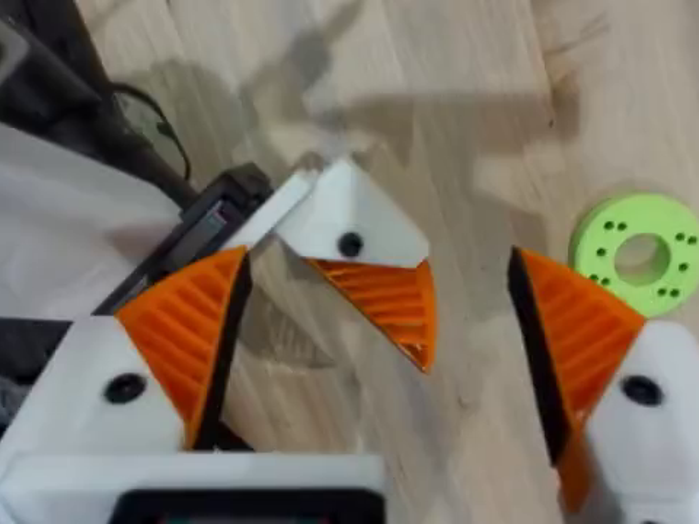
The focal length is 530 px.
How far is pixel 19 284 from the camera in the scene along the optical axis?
168 millimetres

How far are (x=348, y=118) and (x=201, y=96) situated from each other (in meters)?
0.104

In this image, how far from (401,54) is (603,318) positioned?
263mm

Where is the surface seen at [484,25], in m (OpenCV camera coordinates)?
(0.089, -0.157, 0.347)

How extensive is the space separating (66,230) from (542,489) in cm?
41.2

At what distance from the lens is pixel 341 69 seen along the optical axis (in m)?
0.363

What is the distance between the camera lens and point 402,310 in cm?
22.8

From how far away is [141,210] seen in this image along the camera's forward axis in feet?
0.597

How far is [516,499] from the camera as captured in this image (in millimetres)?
437

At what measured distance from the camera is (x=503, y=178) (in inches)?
14.64

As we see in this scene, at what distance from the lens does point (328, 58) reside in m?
0.362

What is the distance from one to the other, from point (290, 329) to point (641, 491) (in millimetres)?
334

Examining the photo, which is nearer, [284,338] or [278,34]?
[278,34]

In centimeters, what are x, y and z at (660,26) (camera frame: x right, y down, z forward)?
(20.3, -15.4, 33.6)

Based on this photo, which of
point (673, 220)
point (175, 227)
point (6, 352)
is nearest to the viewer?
point (175, 227)

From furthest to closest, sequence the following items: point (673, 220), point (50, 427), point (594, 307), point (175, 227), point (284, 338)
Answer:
point (284, 338), point (673, 220), point (175, 227), point (594, 307), point (50, 427)

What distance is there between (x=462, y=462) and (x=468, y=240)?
0.185 metres

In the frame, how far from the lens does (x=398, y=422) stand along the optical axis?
0.430m

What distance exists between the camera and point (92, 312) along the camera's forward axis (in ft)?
0.670

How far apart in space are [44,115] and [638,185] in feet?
1.164

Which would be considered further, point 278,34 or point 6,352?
point 6,352

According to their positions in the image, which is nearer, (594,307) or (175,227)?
(594,307)

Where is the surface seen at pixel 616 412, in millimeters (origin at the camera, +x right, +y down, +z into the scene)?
(59, 33, 116)
